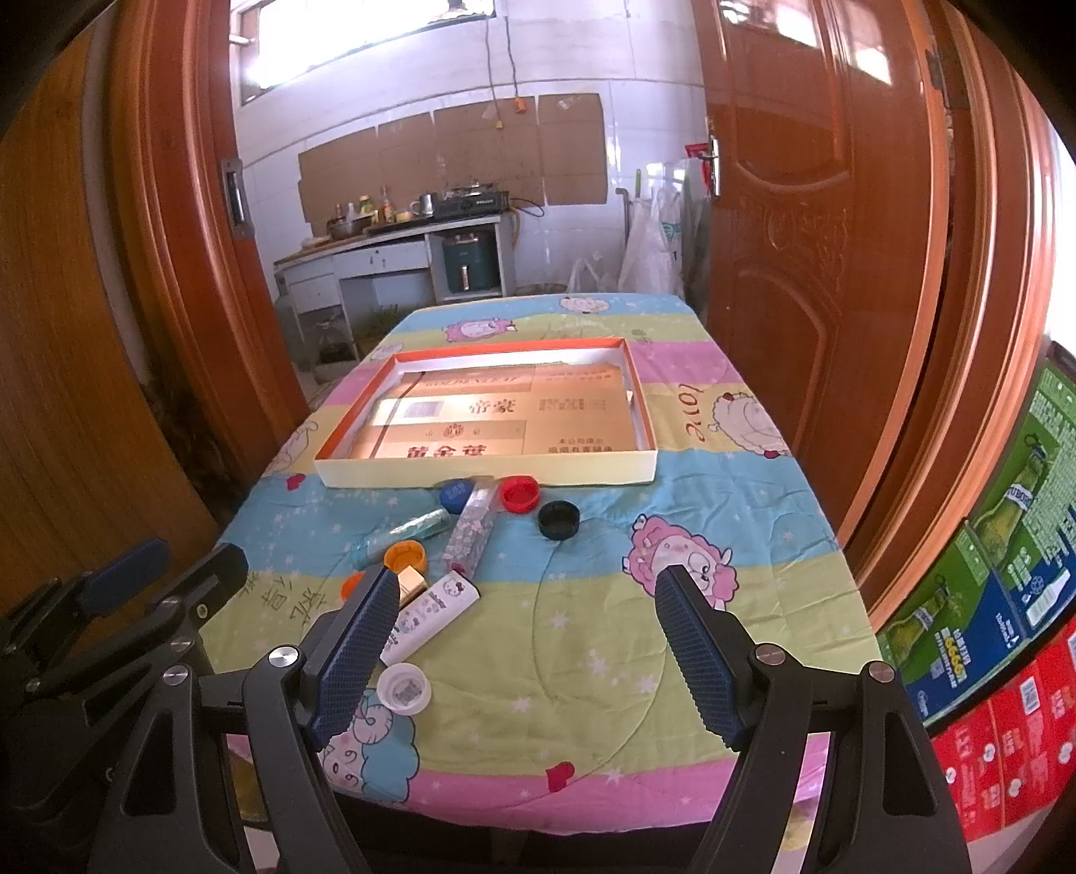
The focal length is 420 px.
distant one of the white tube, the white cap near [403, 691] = white tube
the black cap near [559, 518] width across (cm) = 3.2
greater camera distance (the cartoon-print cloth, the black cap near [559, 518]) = black cap
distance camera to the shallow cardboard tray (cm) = 33.0
